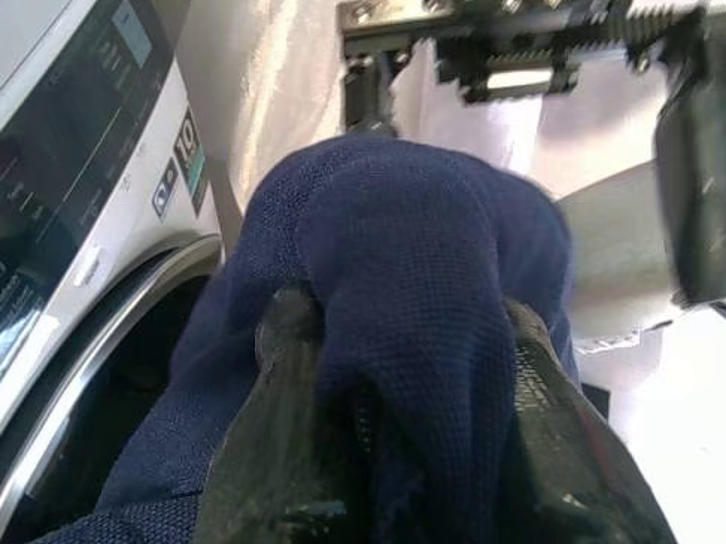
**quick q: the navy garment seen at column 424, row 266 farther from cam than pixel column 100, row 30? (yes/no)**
no

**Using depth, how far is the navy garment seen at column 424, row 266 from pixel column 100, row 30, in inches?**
Roughly 15.3 inches in a straight line.

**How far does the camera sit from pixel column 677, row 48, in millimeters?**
Approximately 145 millimeters.

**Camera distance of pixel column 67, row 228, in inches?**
Approximately 14.3 inches.

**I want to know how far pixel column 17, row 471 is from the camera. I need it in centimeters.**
It's 34.8 centimeters away.

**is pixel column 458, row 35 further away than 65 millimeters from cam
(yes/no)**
yes

